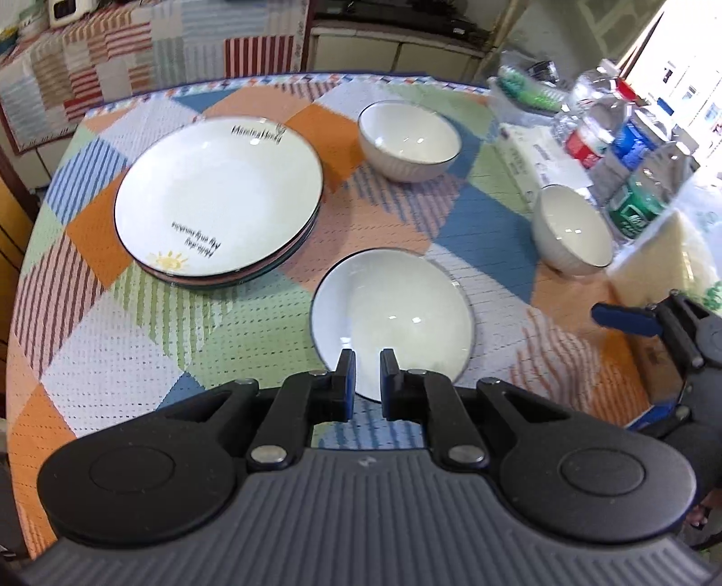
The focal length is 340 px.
**Question:** Of the white box at (537,158) and the patchwork cloth at (136,325), which has the smaller depth? Tell me briefly.
**Answer:** The patchwork cloth is the nearer one.

**Question:** Which is at less depth: pixel (463,11) or pixel (186,206)? Tell me briefly.
**Answer:** Should be pixel (186,206).

**Question:** Is pixel (622,318) in front of pixel (607,72), as seen from the camera? Return a boolean.
**Answer:** true

**Question:** distance the patchwork cloth at (136,325) and the white box at (537,158)
I need it in mm. Tell me briefly.
**Answer:** ~499 mm

**Question:** Distance of pixel (328,52) from the lens in mm? Tell me briefly.
**Answer:** Looks like 1044 mm.

**Question:** Let me know the depth of pixel (408,10). I need it in mm. Tell me briefly.
**Answer:** Depth: 990 mm.

**Question:** Range to pixel (262,169) in mm? Tell me briefly.
**Answer:** I'd estimate 330 mm.

